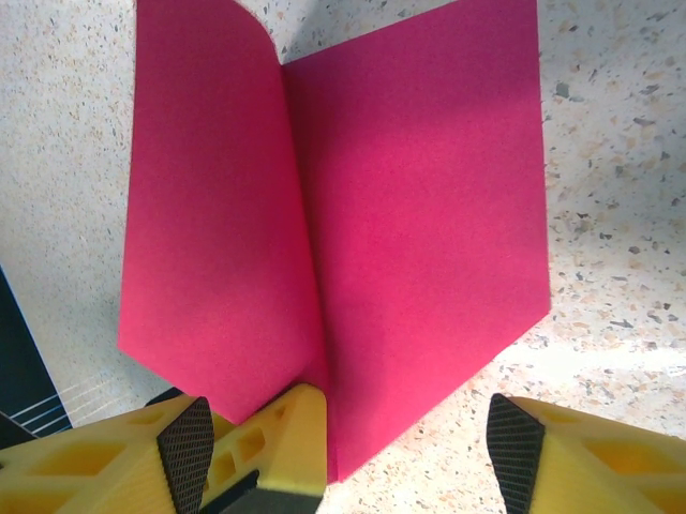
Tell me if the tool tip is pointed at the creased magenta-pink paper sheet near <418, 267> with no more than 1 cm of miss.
nope
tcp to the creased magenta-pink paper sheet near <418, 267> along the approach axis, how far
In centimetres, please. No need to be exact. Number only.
7
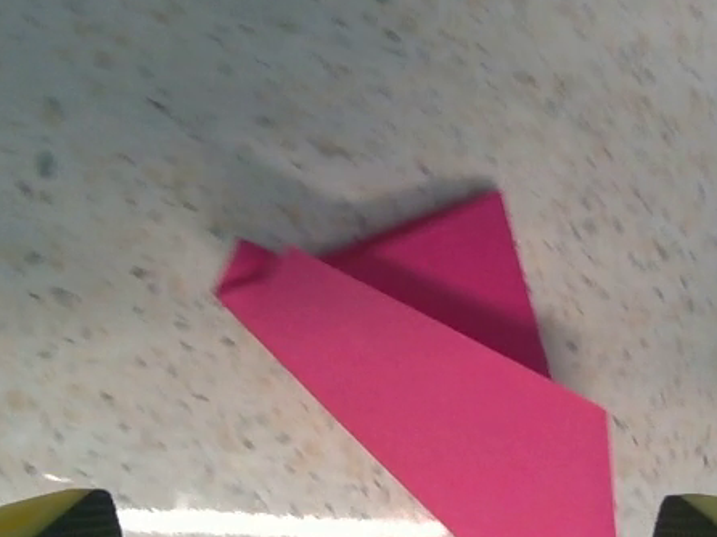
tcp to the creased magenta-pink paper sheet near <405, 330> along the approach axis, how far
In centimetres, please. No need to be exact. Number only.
6
